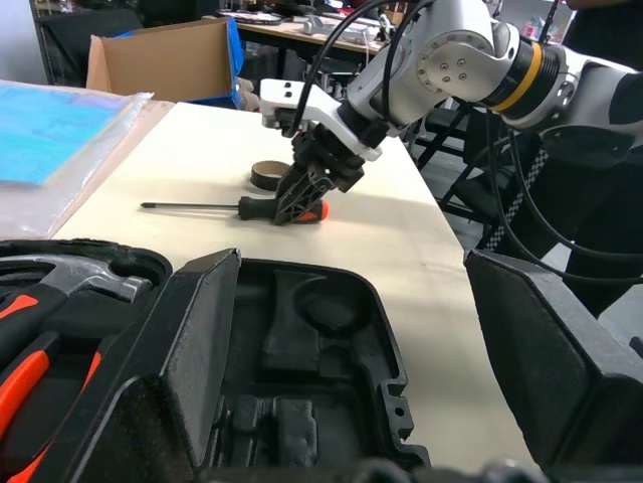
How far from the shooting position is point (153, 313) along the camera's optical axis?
6.7 cm

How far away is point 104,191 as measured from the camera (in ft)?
1.31

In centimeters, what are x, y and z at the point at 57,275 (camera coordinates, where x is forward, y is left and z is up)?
(25.5, 17.1, -2.0)

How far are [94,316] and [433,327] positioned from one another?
233 millimetres

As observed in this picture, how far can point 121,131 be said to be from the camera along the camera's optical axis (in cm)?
52.2

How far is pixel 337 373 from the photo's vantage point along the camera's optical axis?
23.7 centimetres

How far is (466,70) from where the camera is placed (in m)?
0.28

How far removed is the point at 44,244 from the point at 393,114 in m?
0.27

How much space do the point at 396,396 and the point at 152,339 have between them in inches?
7.03

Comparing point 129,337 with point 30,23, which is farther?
point 30,23

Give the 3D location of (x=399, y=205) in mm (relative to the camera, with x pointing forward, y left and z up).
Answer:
(477, -91, 45)

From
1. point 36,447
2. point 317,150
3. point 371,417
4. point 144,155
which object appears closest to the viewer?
point 36,447

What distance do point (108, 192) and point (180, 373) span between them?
0.40m

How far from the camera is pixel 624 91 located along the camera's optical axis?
0.874 feet

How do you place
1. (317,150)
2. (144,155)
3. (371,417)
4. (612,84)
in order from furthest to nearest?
(144,155)
(317,150)
(612,84)
(371,417)

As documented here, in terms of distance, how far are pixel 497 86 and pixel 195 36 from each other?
827 millimetres

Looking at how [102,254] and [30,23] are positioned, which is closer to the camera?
[102,254]

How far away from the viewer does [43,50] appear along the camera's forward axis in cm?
102.1

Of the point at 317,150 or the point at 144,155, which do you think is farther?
the point at 144,155

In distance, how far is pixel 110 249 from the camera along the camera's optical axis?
280 millimetres

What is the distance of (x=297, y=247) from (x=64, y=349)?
0.664 ft

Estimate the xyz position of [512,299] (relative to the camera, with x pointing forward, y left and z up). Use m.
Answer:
(0.080, -0.038, -0.011)

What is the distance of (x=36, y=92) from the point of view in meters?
0.59
